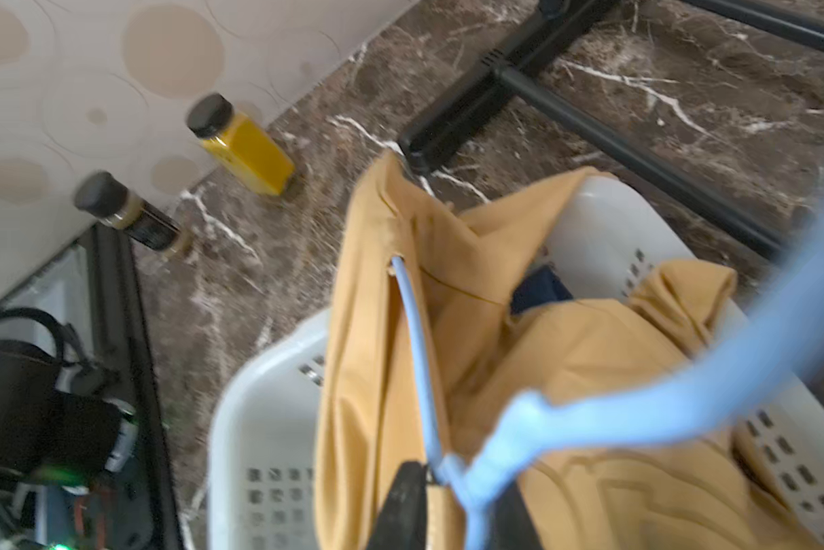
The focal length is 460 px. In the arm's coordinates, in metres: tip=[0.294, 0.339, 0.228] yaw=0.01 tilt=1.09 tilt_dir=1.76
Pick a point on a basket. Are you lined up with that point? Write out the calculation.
Basket: at (611, 239)
Going straight down, the gripper lands at: (575, 531)
Offset right in the picture ~ 0.046 m
Offset up in the picture ~ 0.124 m
Picture right, in the arm's axes = (cos(yaw), sin(yaw)) = (cos(0.01), sin(0.01)) = (1.000, 0.010)
Picture up, in the arm's axes = (-sin(yaw), cos(yaw)) = (-0.010, 1.000)
Move = offset right * picture right + offset up * picture up = 0.046 * (1.000, 0.010) + 0.124 * (-0.010, 1.000) = (0.045, 0.124) m
New position = tip + move = (0.294, 0.339) + (0.045, 0.124) = (0.339, 0.463) m
Length of the move = sqrt(0.045**2 + 0.124**2) = 0.132 m
Lined up (within 0.02 m)? 0.132 >= 0.02, so no
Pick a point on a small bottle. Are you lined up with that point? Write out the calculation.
Small bottle: at (230, 134)
Going straight down, the gripper lands at: (575, 531)
Offset right in the picture ~ -0.270 m
Offset up in the picture ~ 0.293 m
Picture right, in the arm's axes = (cos(yaw), sin(yaw)) = (cos(0.01), sin(0.01)) = (1.000, 0.010)
Picture up, in the arm's axes = (-sin(yaw), cos(yaw)) = (-0.010, 1.000)
Move = offset right * picture right + offset up * picture up = -0.270 * (1.000, 0.010) + 0.293 * (-0.010, 1.000) = (-0.273, 0.290) m
New position = tip + move = (0.294, 0.339) + (-0.273, 0.290) = (0.021, 0.629) m
Length of the move = sqrt((-0.273)**2 + 0.290**2) = 0.398 m
Lined up (within 0.02 m)? 0.398 >= 0.02, so no
